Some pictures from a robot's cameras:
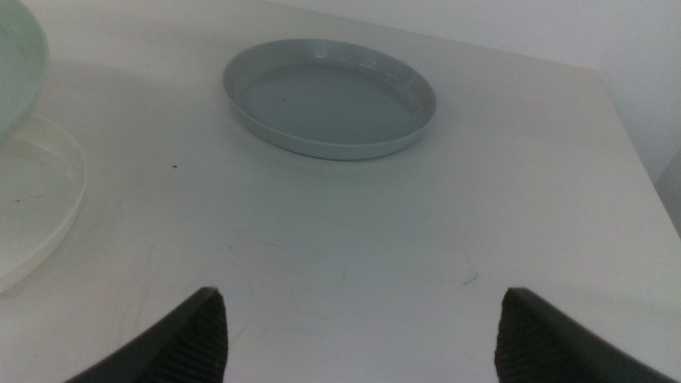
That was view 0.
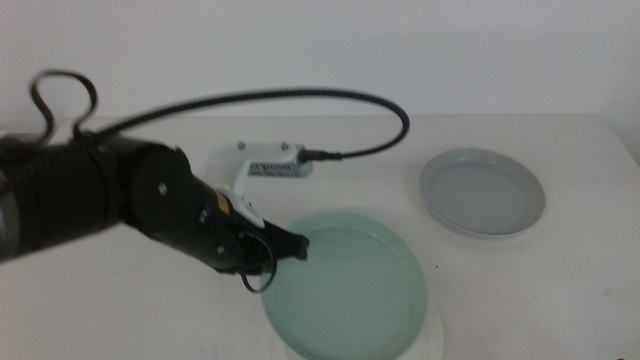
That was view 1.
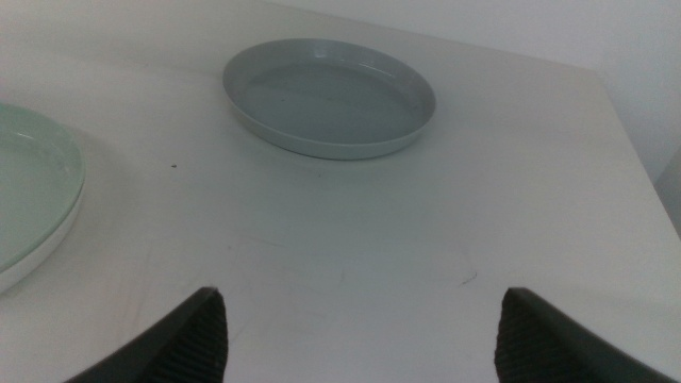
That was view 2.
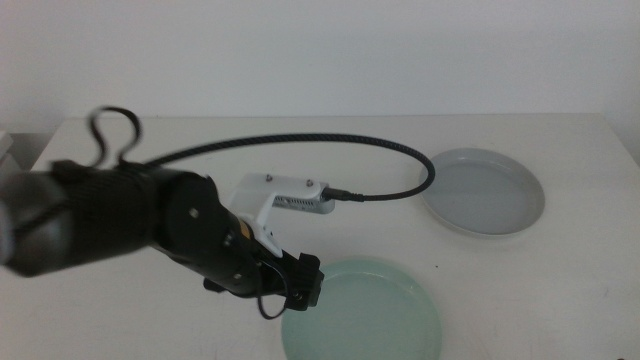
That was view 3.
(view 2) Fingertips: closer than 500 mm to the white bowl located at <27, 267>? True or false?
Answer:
true
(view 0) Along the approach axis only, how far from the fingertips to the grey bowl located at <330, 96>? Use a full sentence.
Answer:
Ignoring sideways offset, the grey bowl located at <330, 96> is ahead of the fingertips along the approach axis by 342 mm.
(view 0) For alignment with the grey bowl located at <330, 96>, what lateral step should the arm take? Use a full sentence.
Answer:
I need to move sideways to line up with the grey bowl located at <330, 96>, and the move is 16 mm left.
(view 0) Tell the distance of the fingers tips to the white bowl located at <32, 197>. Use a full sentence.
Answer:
From the fingertips, the distance to the white bowl located at <32, 197> comes to 261 mm.
